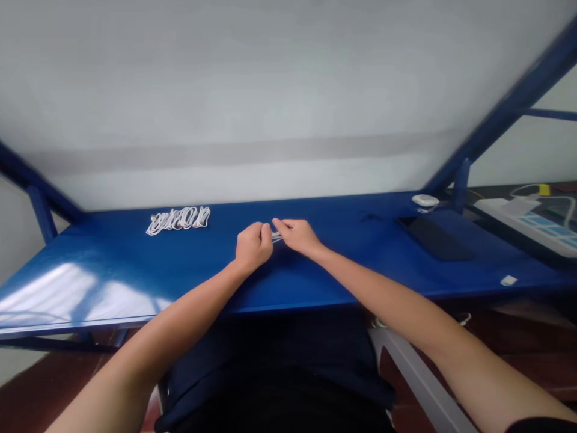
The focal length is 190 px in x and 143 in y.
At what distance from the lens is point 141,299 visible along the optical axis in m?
0.694

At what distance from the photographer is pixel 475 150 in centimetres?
62.4

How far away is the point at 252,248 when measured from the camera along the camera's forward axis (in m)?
0.340

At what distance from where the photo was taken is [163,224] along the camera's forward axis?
0.481 meters

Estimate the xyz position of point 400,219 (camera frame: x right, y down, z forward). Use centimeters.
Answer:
(30.4, 0.9, 59.7)

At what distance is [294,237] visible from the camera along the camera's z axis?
0.374 m

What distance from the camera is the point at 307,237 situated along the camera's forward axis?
380mm

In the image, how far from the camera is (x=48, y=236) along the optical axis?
437mm

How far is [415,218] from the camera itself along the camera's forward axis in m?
0.600

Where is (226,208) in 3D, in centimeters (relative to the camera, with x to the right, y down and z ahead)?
(-19.2, -3.3, 56.5)

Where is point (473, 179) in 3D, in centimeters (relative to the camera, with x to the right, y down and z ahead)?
(83.0, -22.1, 103.9)

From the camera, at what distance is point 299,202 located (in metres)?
0.621
